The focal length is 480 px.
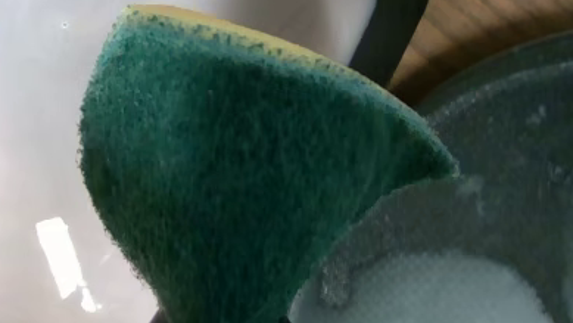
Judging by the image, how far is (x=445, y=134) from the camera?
0.832ft

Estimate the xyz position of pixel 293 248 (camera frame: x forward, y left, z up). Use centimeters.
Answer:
(6.8, -0.1, -1.2)

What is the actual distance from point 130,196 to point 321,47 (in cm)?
18.3

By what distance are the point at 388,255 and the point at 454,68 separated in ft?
0.333

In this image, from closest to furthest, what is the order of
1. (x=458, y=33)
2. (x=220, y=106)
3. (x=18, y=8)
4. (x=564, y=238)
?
(x=220, y=106) → (x=18, y=8) → (x=458, y=33) → (x=564, y=238)

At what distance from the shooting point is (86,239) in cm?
22.7

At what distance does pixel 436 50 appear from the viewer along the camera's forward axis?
0.820 ft

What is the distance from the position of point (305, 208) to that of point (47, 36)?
19.0 centimetres

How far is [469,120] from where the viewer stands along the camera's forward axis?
25.5cm

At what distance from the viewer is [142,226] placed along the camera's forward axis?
0.066m

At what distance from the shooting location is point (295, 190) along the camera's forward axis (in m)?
0.067

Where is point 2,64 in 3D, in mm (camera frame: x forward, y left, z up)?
(204, 132, 45)

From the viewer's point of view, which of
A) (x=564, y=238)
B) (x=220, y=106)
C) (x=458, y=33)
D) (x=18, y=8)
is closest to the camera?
(x=220, y=106)

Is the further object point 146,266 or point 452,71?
point 452,71

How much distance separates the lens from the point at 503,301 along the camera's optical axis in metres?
0.278

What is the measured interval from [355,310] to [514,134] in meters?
0.122

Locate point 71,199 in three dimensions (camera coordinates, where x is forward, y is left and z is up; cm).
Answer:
(22.2, 10.5, -1.9)

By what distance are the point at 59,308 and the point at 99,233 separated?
4.4cm

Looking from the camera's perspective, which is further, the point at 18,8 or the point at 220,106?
the point at 18,8

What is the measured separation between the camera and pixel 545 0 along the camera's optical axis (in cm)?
25.7

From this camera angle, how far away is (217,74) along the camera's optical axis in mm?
64

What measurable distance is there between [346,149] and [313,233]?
1.3 cm

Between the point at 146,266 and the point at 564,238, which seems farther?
the point at 564,238
